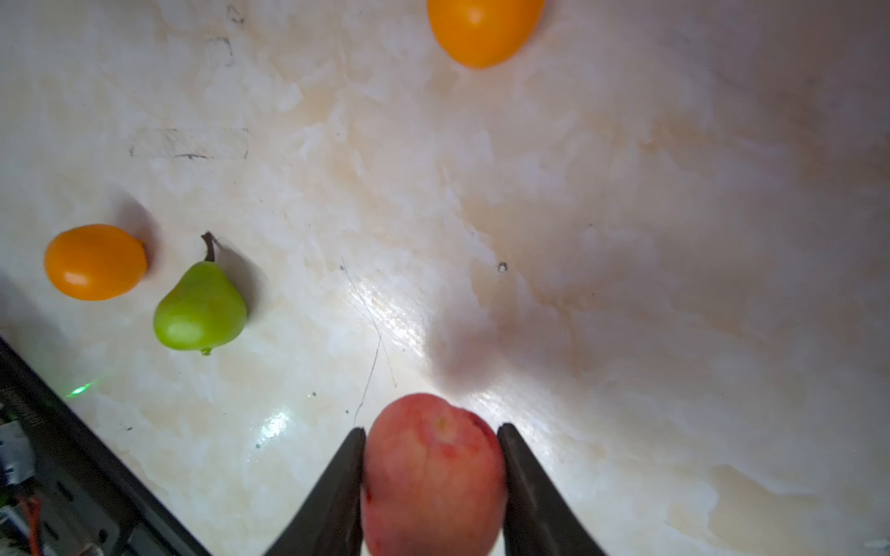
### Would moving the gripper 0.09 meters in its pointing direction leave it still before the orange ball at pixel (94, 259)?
No.

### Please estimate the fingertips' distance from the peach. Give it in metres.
0.024

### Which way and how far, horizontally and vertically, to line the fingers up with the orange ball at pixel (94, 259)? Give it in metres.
left by 0.146, then up by 0.028

